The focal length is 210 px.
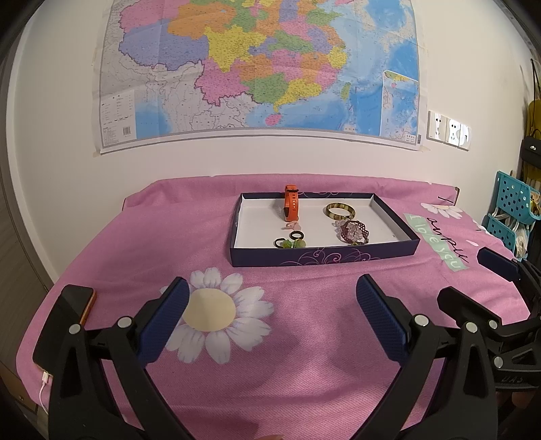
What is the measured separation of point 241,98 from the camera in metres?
0.412

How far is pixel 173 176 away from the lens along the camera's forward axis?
491 mm

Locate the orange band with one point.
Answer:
(290, 205)

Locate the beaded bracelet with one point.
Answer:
[353,232]

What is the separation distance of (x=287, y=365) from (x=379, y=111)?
1.826ft

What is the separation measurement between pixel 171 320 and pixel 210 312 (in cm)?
14.1

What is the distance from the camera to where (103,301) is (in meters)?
0.190

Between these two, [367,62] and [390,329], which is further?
[367,62]

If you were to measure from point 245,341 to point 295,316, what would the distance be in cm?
6.1

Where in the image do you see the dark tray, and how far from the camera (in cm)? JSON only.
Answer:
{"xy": [321, 259], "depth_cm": 27.6}

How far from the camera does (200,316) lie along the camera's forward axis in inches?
7.84

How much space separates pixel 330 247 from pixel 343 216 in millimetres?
134

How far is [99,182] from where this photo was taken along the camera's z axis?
0.475 metres

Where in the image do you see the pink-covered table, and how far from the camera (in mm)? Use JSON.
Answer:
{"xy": [304, 355], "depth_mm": 164}

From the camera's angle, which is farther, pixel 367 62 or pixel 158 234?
pixel 367 62

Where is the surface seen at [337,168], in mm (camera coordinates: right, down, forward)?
(166, -129, 501)

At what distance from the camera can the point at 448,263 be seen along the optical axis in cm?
25.8

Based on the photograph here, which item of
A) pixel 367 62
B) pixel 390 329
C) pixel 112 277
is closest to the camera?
pixel 390 329

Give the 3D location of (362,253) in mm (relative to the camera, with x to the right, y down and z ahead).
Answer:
(129, 50, 275)

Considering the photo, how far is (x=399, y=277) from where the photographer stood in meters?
0.249

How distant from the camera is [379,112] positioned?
431 millimetres
